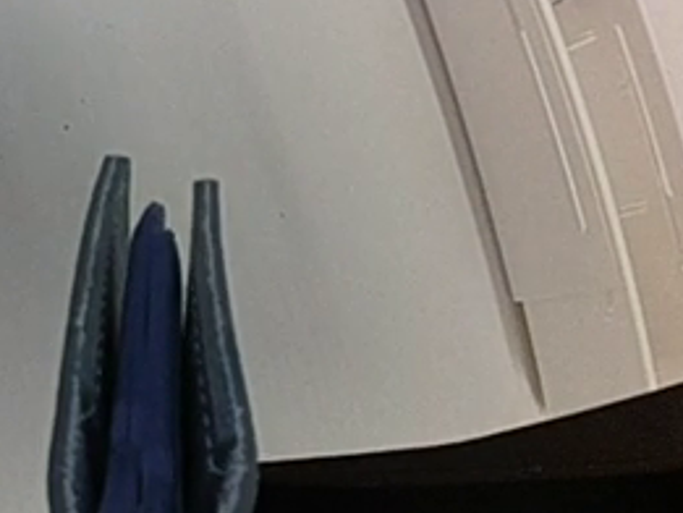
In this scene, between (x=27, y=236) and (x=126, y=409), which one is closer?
(x=126, y=409)

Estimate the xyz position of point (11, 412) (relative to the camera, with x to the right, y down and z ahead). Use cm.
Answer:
(-9.1, 4.5, 23.5)

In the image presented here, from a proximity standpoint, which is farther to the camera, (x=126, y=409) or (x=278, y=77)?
(x=278, y=77)

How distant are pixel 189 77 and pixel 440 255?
0.425 feet

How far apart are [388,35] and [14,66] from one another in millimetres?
171

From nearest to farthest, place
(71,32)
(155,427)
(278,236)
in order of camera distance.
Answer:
(155,427) → (71,32) → (278,236)

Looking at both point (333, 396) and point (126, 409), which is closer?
point (126, 409)

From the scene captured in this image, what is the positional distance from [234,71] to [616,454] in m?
0.225

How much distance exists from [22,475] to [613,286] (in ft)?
0.767

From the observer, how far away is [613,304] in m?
0.350

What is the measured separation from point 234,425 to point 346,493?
52 millimetres

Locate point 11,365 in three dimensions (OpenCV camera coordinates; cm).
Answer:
(-9.2, 3.1, 23.8)

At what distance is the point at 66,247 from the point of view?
25.6 cm

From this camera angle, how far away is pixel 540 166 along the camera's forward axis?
364mm

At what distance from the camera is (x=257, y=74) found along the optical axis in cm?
31.8

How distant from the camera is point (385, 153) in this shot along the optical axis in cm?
35.6

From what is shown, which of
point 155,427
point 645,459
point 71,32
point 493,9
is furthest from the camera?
point 493,9

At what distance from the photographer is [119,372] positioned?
3.35 inches

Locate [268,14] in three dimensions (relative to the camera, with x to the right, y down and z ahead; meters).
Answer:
(-0.026, -0.091, 0.328)

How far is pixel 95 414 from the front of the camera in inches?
3.09

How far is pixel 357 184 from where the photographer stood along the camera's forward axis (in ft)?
1.120

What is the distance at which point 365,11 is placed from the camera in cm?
36.4

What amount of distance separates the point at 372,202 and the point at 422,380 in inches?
2.80
